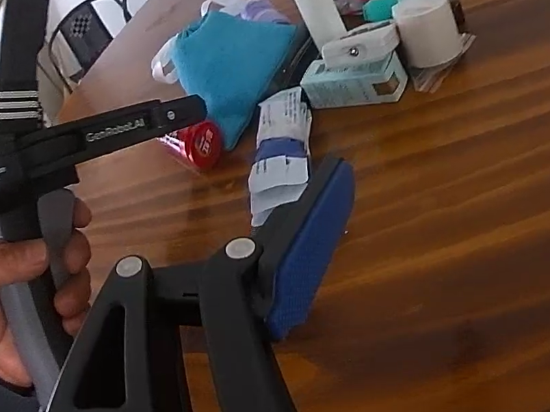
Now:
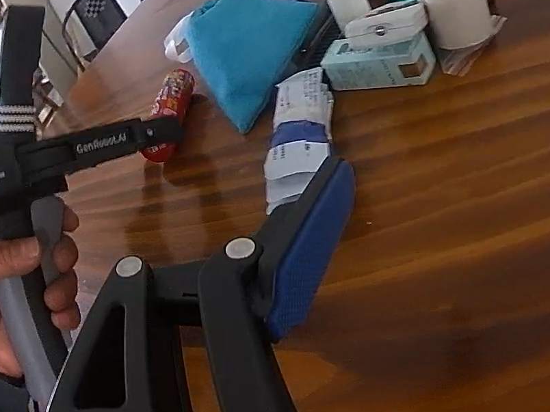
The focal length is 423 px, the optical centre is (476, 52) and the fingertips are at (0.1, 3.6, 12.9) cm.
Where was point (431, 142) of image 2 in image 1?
[406, 155]
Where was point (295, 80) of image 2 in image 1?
[276, 99]
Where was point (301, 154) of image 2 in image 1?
[282, 168]
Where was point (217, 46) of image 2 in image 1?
[203, 67]
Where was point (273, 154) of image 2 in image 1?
[256, 169]
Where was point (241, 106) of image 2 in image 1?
[225, 125]
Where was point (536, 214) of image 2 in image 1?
[501, 221]
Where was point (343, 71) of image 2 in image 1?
[321, 90]
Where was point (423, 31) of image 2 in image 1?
[394, 51]
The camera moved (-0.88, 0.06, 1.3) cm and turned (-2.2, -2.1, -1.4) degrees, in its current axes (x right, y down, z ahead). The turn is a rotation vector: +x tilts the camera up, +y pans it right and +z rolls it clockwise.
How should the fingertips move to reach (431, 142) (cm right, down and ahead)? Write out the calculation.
Match in image 1: (406, 155)
Lens distortion: too large to triangulate
Depth by eye ≈ 21.3 cm
Right of the camera = (x - centre x) * depth / focal length = (431 - 476) * 21.3 / 423 = -2.3 cm
Down from the camera = (y - centre y) * depth / focal length = (142 - 52) * 21.3 / 423 = 4.5 cm
Offset = (right, down, depth) - fingertips = (-2.3, 4.5, 21.3) - (0.1, 3.6, 12.9) = (-2.4, 0.9, 8.4) cm
Is that point where the fingertips would close? no
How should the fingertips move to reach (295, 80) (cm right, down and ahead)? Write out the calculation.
Match in image 1: (276, 99)
Lens distortion: too large to triangulate
Depth by eye ≈ 23.8 cm
Right of the camera ≈ -10.9 cm
Down from the camera ≈ 1.7 cm
Offset = (right, down, depth) - fingertips = (-10.9, 1.7, 23.8) - (0.1, 3.6, 12.9) = (-11.0, -1.9, 10.9) cm
Is that point where the fingertips would close? no
